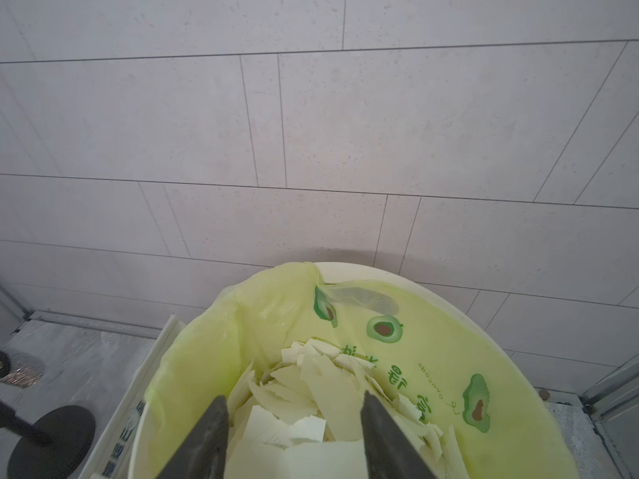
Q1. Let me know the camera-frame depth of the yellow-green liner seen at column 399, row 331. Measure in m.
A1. Looks like 0.284m.

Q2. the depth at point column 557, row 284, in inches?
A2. Point column 557, row 284 sits about 15.4in away.

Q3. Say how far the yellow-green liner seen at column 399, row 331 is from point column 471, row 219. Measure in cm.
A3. Looks like 16.2cm.

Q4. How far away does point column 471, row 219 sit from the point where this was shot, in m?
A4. 0.347m from the camera.

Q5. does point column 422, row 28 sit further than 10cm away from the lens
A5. Yes

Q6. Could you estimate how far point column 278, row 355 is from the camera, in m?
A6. Approximately 0.317m.

